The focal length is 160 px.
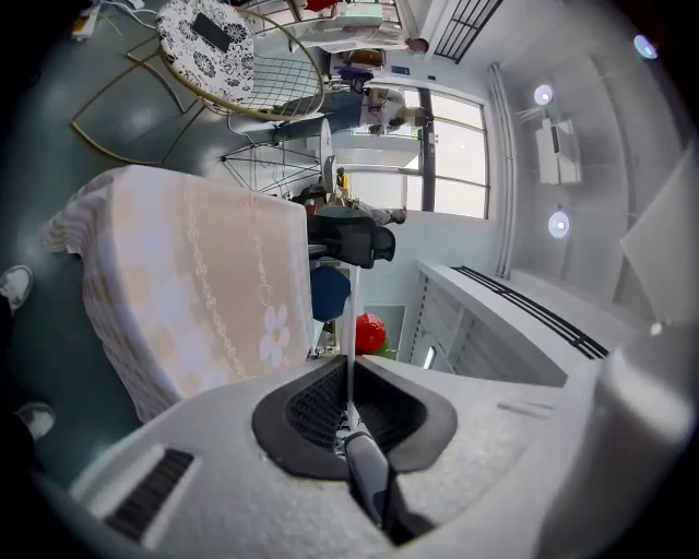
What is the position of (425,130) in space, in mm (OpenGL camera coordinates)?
(1868, 3624, -3077)

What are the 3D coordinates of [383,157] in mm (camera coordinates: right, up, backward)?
(647, 2272, -2726)

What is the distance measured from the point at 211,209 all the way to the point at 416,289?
14.503ft

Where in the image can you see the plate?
(350, 317)

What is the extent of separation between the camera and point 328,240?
1.287 m

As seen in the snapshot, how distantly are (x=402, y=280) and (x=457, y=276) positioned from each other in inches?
61.29

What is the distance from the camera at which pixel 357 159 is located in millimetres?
2933

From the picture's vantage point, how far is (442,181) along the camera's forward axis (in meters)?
3.552

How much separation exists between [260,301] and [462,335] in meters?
2.796

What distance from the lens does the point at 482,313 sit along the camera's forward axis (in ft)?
5.225

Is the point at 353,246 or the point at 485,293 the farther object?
the point at 485,293

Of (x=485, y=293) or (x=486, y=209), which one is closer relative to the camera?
(x=485, y=293)

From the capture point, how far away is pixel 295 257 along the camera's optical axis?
21.87 inches

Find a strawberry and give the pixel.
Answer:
[371,334]

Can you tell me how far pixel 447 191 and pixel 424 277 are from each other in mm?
2346

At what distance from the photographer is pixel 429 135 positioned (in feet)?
10.211

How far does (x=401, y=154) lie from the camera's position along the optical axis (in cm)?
244.1

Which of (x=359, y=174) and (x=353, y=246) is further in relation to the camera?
(x=359, y=174)

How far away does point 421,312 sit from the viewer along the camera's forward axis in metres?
4.172
